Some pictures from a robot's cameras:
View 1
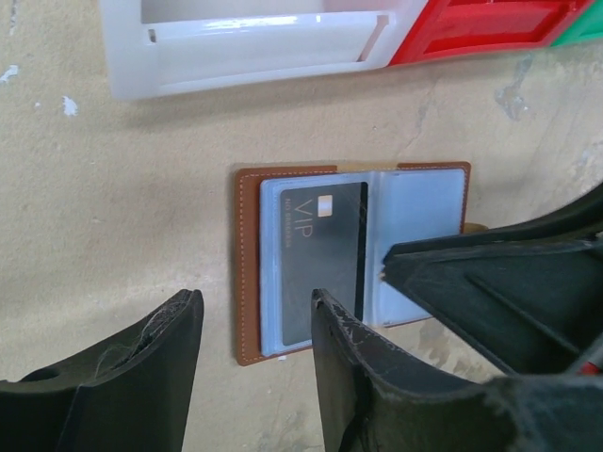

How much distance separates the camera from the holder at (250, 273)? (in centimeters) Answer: 20.4
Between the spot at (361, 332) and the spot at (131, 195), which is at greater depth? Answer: spot at (131, 195)
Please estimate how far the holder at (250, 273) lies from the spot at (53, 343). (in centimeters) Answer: 9.3
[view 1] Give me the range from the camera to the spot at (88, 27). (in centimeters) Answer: 15.0
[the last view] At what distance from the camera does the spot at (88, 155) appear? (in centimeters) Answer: 15.9
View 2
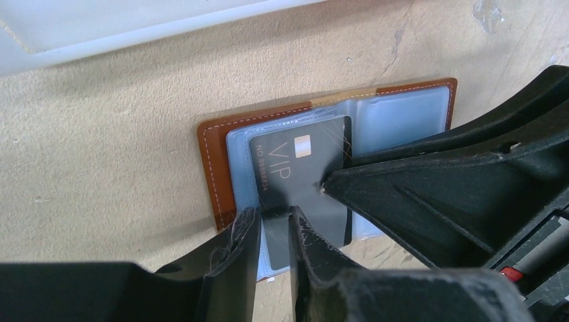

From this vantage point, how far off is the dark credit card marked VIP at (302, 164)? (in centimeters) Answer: 15.3
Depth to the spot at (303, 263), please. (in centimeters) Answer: 7.5
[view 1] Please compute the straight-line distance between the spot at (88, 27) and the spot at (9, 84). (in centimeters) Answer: 3.6
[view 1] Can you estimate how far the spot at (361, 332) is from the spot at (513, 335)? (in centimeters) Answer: 10.9
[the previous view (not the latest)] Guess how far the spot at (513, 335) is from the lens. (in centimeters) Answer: 17.6
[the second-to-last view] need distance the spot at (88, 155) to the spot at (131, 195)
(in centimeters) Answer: 2.3
